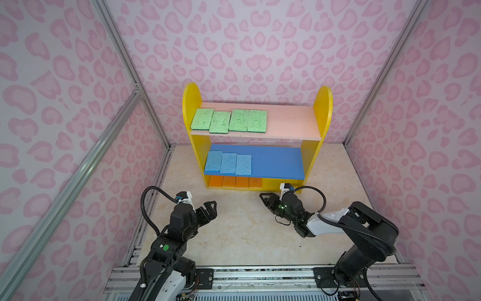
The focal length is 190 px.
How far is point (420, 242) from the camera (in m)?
0.757
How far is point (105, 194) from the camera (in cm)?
74.8
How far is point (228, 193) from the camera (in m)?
1.002
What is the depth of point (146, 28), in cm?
77.3
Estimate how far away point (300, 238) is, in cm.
85.4
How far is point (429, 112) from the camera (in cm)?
71.0
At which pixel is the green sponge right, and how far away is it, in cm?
(239, 119), 72.6 cm
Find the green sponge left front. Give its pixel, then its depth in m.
(202, 120), 0.718 m
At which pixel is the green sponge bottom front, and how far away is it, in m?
(219, 124), 0.708 m
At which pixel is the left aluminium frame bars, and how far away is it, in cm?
(139, 90), 92.5 cm
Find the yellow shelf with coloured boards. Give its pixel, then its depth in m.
(216, 167), 0.919 m
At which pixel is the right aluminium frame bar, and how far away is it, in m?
(420, 6), 0.700 m
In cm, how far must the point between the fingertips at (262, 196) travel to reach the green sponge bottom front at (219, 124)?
39.9
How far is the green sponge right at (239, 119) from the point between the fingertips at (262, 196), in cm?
38.5
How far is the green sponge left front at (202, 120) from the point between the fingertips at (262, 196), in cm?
44.1
